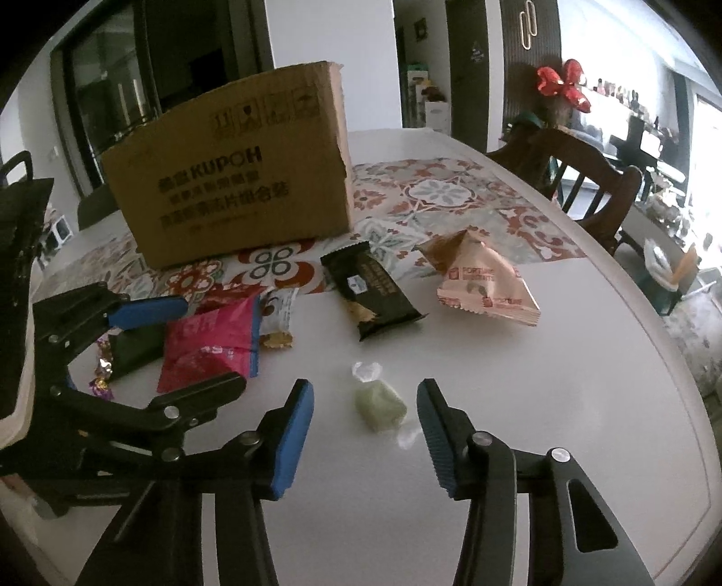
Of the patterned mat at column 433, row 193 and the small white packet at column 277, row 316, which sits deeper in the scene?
the patterned mat
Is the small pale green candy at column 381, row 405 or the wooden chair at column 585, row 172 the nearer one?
the small pale green candy
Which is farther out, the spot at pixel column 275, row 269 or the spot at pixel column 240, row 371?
the spot at pixel column 275, row 269
